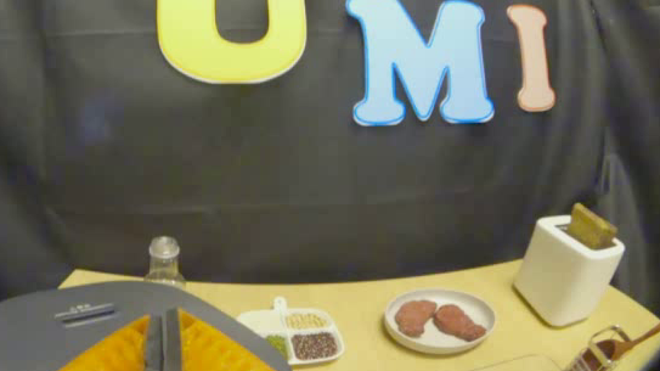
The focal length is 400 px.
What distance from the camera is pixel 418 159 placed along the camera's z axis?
85.7cm

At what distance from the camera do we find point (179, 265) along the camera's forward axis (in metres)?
0.754

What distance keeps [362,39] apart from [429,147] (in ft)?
0.988

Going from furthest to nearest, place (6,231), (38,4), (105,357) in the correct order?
(6,231) → (38,4) → (105,357)

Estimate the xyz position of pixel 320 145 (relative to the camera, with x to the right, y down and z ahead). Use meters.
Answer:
(-0.019, -0.090, 0.784)

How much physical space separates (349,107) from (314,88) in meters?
0.087

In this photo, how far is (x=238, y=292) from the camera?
2.529 feet

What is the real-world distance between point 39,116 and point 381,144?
0.726 meters

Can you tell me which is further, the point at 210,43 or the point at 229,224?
the point at 229,224

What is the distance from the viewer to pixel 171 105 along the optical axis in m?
0.685

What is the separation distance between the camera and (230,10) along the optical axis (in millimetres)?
693

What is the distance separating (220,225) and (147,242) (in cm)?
15.7

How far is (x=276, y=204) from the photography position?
2.561ft

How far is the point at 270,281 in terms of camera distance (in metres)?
0.819

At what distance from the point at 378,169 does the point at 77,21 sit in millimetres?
733

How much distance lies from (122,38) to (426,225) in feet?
2.675

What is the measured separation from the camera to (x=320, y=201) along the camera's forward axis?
0.805m

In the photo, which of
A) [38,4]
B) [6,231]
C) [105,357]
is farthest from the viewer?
[6,231]

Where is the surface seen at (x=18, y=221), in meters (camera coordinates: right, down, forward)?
(-0.651, 0.123, 0.641)

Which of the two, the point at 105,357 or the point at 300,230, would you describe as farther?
the point at 300,230

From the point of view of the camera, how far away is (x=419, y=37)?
2.668 feet

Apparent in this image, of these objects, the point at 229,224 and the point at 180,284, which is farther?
the point at 229,224

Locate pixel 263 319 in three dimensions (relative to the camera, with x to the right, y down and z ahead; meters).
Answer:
(-0.099, 0.279, 0.674)
